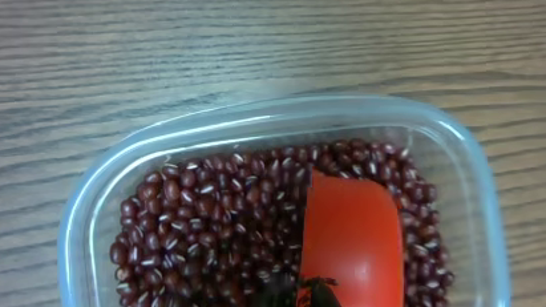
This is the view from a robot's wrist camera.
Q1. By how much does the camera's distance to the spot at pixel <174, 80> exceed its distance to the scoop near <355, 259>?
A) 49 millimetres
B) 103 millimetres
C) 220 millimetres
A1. B)

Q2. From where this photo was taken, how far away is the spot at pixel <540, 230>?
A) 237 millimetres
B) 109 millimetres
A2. A)

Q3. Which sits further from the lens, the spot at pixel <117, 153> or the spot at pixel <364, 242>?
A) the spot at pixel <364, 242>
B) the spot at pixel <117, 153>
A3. B)

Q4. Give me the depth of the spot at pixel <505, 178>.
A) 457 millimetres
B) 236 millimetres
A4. B)

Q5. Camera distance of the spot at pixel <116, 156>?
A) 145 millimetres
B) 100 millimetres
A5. A)

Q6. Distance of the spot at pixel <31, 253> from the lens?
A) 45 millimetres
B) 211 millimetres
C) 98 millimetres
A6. B)

